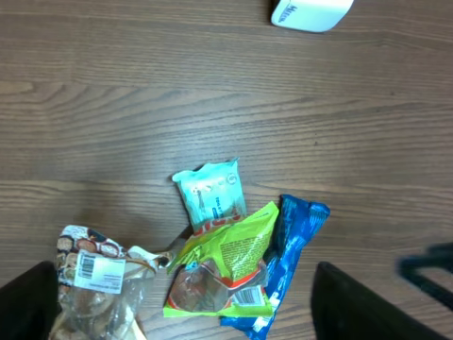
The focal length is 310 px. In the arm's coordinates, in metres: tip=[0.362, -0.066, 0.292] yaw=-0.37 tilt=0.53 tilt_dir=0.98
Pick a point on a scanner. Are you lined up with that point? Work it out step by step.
Scanner: at (310, 14)
Where the gripper would land: (149, 211)
Gap right in the picture ~ 0.199 m
Gap up in the picture ~ 0.252 m
Picture right, in the arm's axes = (cos(yaw), sin(yaw)) = (cos(-0.37), sin(-0.37)) = (0.932, -0.362)
Picture up, in the arm's axes = (-sin(yaw), cos(yaw)) = (0.362, 0.932)
Move = gap right * picture right + gap up * picture up = 0.199 * (0.932, -0.362) + 0.252 * (0.362, 0.932) = (0.277, 0.163) m
Target = tip + move = (0.362, -0.066) + (0.277, 0.163) = (0.639, 0.097) m
Distance to move = sqrt(0.277**2 + 0.163**2) = 0.321 m
Lined up (within 0.02 m)? 0.321 >= 0.02, so no
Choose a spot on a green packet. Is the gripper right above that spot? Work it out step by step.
Green packet: at (226, 260)
Where the gripper would land: (149, 211)
Gap right in the picture ~ 0.078 m
Gap up in the picture ~ -0.044 m
Picture right, in the arm's axes = (cos(yaw), sin(yaw)) = (cos(-0.37), sin(-0.37)) = (0.932, -0.362)
Picture up, in the arm's axes = (-sin(yaw), cos(yaw)) = (0.362, 0.932)
Move = gap right * picture right + gap up * picture up = 0.078 * (0.932, -0.362) + (-0.044) * (0.362, 0.932) = (0.057, -0.069) m
Target = tip + move = (0.362, -0.066) + (0.057, -0.069) = (0.419, -0.135) m
Distance to move = sqrt(0.057**2 + (-0.069)**2) = 0.089 m
Lined up (within 0.02 m)? 0.089 >= 0.02, so no
